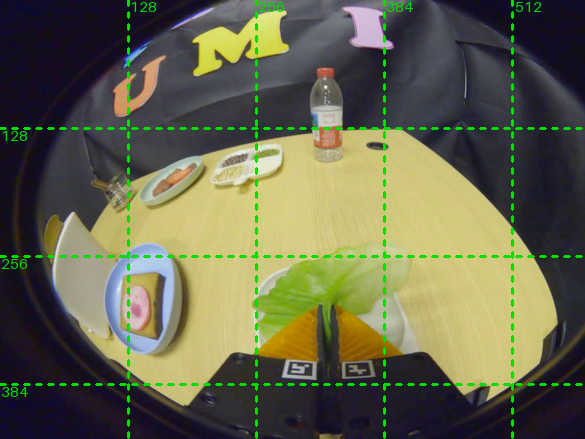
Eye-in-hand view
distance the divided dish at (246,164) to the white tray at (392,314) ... 424mm
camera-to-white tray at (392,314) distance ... 150mm
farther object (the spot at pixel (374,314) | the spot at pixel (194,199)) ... the spot at pixel (194,199)
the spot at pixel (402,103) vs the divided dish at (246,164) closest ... the divided dish at (246,164)
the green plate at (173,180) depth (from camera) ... 444mm
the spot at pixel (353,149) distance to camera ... 443mm
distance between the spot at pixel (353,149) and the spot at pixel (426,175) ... 195mm
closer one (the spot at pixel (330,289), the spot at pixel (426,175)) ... the spot at pixel (330,289)
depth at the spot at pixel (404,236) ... 226mm
